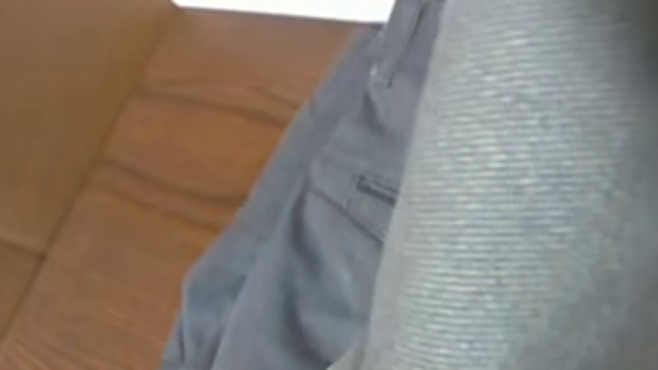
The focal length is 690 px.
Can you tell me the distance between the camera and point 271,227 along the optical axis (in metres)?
0.361

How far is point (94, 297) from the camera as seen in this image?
47.4cm

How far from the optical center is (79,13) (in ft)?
1.636

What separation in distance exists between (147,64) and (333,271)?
0.305m

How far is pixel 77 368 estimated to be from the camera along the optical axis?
45.5 cm

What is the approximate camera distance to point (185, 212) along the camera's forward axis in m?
0.458

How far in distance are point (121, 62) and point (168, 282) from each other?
0.614ft

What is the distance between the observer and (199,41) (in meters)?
0.524

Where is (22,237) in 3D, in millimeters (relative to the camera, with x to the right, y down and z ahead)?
(-217, 38, 503)

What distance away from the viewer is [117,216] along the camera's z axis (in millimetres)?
495

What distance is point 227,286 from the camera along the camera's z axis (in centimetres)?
36.4

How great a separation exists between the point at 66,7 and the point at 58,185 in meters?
0.127

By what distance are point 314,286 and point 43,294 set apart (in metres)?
0.274

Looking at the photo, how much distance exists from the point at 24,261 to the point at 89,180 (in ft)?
0.240

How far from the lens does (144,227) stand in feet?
1.559

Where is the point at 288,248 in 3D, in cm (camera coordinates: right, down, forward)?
(-1.9, 3.1, 33.3)

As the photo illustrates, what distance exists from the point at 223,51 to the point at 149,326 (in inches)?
7.86

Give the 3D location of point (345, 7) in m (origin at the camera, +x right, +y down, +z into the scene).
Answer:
(0.011, -0.107, 0.414)

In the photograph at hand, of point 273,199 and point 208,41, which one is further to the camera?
point 208,41
